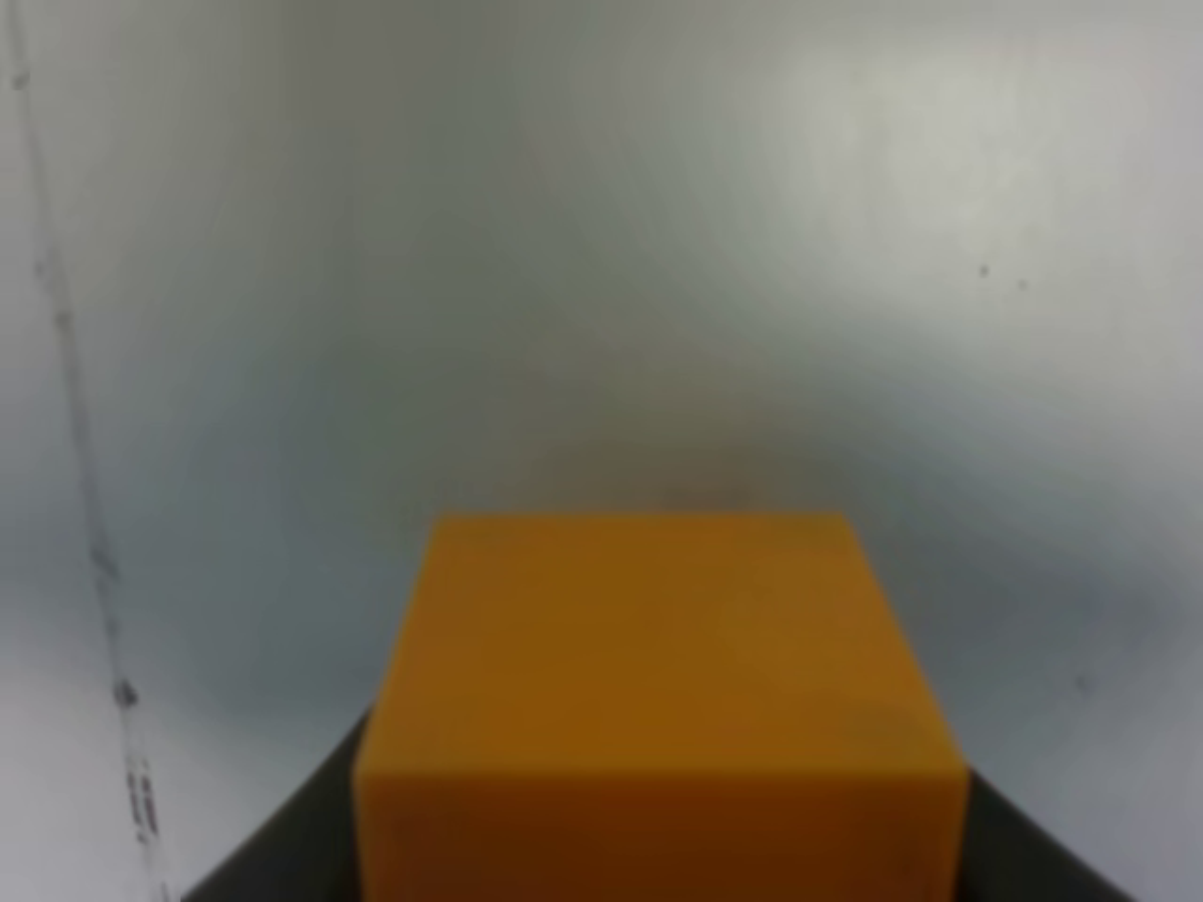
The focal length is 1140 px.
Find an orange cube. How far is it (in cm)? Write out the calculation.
Location: (658, 696)
Edges: (374, 708), (937, 708)
Size in pixels = 937 - 374 = 563 px
Actual size ~ 3.8 cm
Distance = focal length * actual size / size in pixels = 1140 * 3.8 / 563 = 7.7 cm
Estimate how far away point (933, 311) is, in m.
0.12
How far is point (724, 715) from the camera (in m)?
0.08
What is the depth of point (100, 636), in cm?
14.5
